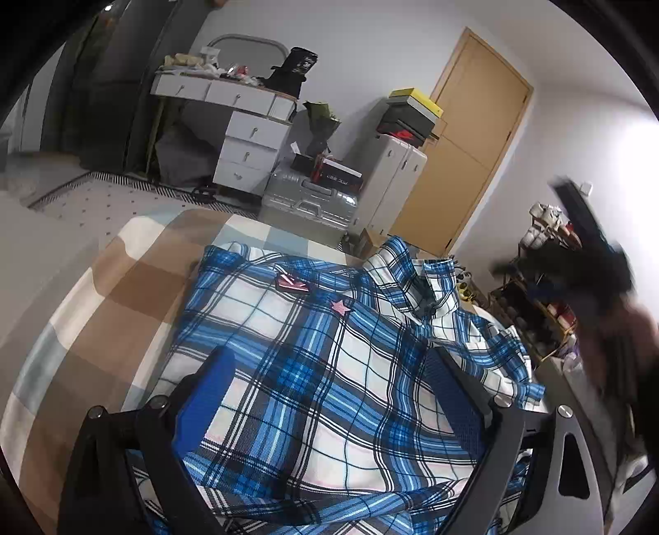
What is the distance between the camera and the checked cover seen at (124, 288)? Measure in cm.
15.6
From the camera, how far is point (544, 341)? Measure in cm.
96.1
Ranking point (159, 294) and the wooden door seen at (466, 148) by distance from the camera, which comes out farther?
wooden door seen at (466, 148)
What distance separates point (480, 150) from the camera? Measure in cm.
157.6
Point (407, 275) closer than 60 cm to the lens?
Yes.
